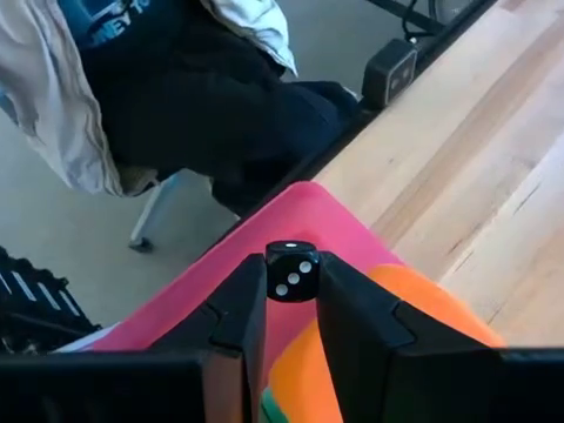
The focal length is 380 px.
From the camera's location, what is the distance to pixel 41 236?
1.305 meters

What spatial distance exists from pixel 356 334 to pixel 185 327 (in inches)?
1.27

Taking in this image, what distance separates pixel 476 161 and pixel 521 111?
7.7cm

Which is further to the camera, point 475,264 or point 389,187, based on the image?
point 389,187

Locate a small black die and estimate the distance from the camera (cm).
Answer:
(289, 273), 10.7 cm

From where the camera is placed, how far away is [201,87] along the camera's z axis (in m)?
0.696

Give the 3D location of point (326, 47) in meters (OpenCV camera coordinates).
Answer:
(0.184, -0.692, 1.614)

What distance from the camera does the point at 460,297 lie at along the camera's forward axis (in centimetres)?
31.1

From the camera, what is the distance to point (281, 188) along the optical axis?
14.36 inches

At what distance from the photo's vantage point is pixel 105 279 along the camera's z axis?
3.990 ft

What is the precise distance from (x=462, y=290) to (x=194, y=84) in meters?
0.574

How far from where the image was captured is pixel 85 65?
67.1 cm

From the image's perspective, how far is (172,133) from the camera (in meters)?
0.712

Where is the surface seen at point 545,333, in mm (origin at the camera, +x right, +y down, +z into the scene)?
(197, 91, 295)

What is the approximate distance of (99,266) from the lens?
1.237m

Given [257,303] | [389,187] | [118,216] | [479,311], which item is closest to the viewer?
[257,303]

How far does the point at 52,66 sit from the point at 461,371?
75.3 cm

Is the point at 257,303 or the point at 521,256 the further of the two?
the point at 521,256
